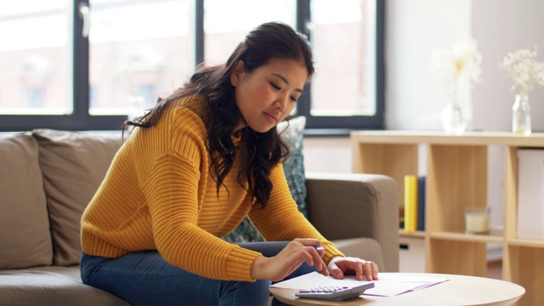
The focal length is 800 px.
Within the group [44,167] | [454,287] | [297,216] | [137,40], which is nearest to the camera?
[454,287]

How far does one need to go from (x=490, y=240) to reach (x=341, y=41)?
161cm

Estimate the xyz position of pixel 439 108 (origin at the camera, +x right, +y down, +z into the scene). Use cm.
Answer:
(86, -23, 409)

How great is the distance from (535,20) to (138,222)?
281 centimetres

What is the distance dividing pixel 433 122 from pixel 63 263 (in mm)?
2352

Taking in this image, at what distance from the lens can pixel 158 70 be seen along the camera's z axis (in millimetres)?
3840

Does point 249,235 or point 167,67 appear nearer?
point 249,235

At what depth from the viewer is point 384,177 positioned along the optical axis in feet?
9.07

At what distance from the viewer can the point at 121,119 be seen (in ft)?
11.5

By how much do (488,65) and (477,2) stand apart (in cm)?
32

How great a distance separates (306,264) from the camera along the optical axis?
71.3 inches

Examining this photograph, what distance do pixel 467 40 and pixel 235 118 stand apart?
2.12 m

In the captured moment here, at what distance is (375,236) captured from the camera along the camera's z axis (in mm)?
2619

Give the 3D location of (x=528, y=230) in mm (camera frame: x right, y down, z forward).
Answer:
(993, 301, 3080)

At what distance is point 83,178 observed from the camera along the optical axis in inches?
95.5

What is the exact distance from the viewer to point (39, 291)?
71.9 inches

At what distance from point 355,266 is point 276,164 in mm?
430

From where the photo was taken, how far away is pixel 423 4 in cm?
414

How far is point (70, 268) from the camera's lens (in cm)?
229

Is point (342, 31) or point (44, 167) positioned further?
point (342, 31)

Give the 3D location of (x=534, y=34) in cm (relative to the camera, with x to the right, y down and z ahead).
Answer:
(131, -59, 397)

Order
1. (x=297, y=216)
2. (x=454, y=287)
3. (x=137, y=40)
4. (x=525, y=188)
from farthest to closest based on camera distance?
(x=137, y=40) > (x=525, y=188) > (x=297, y=216) > (x=454, y=287)

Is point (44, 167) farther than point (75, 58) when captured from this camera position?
No
